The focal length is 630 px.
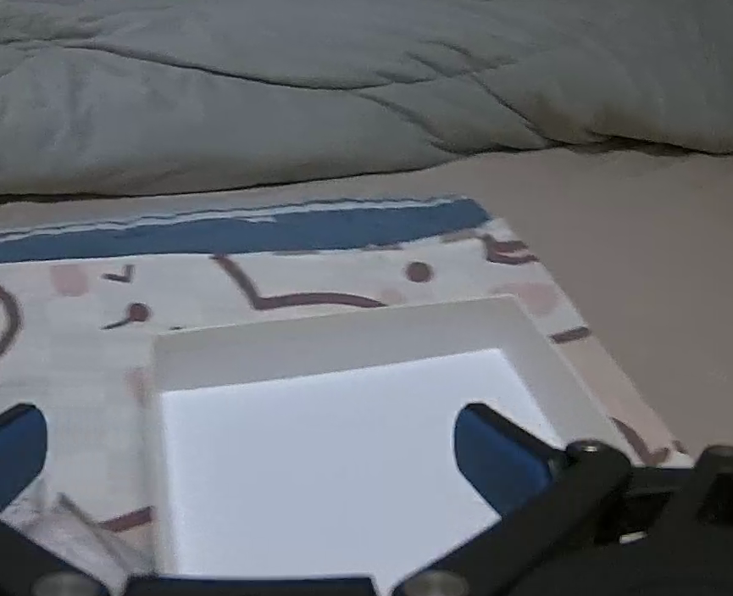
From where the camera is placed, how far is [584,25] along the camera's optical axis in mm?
843

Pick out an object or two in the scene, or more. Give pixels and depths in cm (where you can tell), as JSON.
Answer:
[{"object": "small clear bag", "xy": [65, 530]}, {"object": "white open box", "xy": [353, 343], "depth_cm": 44.9}]

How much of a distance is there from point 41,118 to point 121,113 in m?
0.090

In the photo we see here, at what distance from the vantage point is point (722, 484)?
0.270 ft

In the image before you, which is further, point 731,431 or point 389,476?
point 731,431

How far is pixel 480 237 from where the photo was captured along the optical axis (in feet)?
1.941

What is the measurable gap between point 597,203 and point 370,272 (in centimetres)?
34.6

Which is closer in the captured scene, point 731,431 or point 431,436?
point 431,436

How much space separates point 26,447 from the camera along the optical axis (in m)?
0.108

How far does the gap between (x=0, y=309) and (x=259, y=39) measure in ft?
1.432

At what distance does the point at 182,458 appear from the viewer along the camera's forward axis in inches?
14.92

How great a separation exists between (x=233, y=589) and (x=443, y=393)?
401 mm

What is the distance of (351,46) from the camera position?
71.2 cm

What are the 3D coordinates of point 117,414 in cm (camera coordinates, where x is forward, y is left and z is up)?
(39.5, 16.4, -8.1)

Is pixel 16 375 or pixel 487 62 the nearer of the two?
pixel 16 375

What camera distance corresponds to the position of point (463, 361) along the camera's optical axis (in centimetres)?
47.9

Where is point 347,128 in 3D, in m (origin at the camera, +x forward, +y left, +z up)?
(0.703, 0.020, 0.192)

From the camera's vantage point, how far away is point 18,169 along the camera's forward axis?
1.931ft
